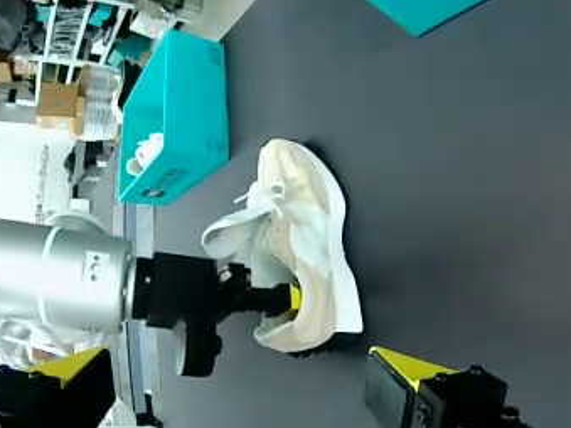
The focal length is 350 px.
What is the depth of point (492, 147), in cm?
26.6
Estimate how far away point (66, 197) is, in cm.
434.3
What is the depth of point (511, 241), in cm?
24.9
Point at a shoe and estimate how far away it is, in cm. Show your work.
Position in the image: (305, 240)
Edges: (251, 182), (338, 334)
Size in pixels = √((338 − 251)² + (334 − 182)²) = 175 px
True size ≈ 21.4 cm
Distance = focal length × true size / size in pixels = 350 × 21.4 / 175 = 42.8 cm
